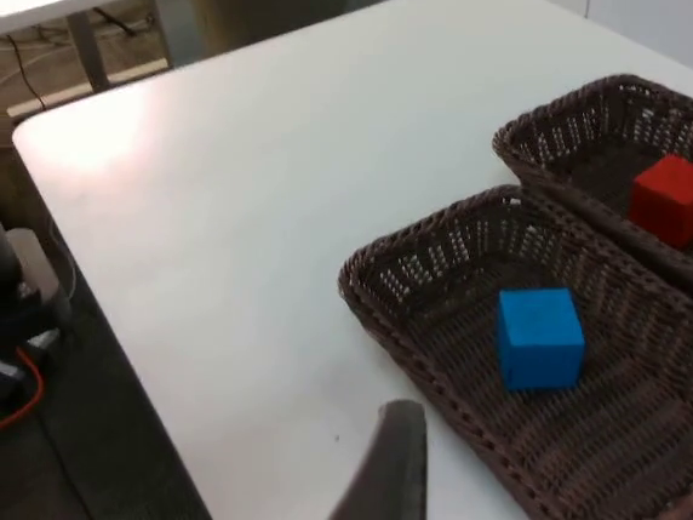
Which way, left or right, should the blue cube at [539, 329] be dragged across the image to reach the red cube at [674, 199]?
A) right
B) left
A
Which vertical direction in the frame gets the red cube at [674, 199] over to the blue cube at [539, 329]?
A) down
B) up
A
Does the blue cube at [539, 329] have a width smaller than 3cm?
A) Yes
B) No
B
